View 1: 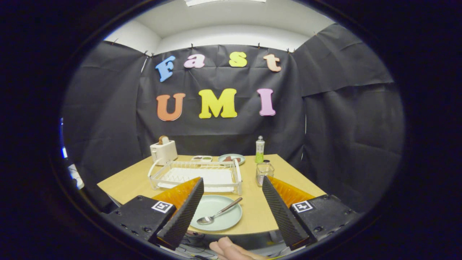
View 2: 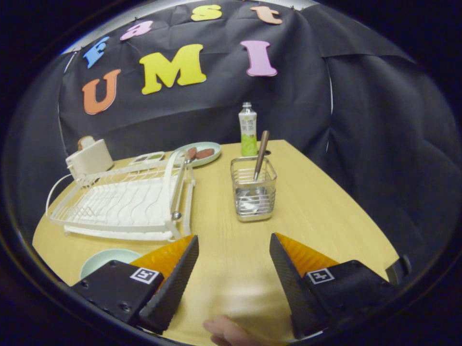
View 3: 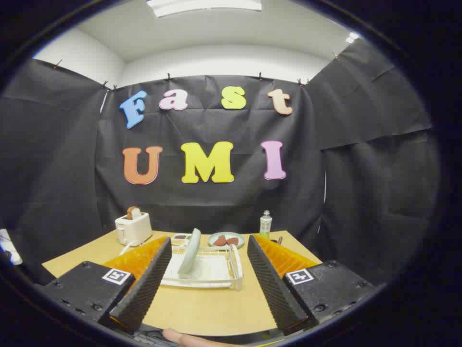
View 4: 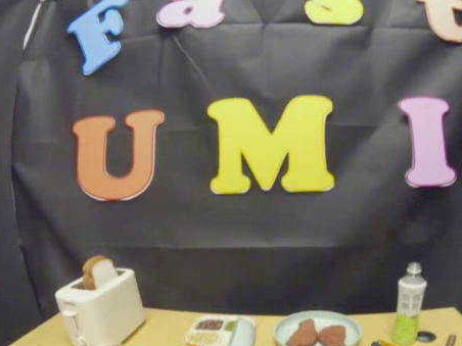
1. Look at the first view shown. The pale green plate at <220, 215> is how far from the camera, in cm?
The depth is 27.6 cm.
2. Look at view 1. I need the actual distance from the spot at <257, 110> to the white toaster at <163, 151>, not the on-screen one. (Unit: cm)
It's about 87.4 cm.
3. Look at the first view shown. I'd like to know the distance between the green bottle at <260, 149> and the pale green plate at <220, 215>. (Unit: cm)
Roughly 57.5 cm.
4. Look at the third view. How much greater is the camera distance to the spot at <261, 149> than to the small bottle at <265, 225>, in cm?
32.0 cm.
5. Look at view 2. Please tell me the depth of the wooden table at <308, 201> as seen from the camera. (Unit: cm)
Somewhere near 30.1 cm.
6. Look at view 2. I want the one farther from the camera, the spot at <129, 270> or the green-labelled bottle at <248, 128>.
The green-labelled bottle at <248, 128> is further away.
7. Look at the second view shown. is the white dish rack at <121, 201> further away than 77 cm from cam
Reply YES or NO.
NO
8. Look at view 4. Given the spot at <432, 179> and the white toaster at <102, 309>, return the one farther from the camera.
The spot at <432, 179> is more distant.
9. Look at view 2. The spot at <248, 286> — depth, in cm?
15.3 cm, roughly.
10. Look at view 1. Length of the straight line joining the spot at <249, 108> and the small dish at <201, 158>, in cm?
My estimate is 64.7 cm.
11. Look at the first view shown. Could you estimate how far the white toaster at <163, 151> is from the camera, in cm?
67.1 cm from the camera.
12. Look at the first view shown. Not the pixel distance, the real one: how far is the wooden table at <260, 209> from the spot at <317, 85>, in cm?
It's about 114.2 cm.
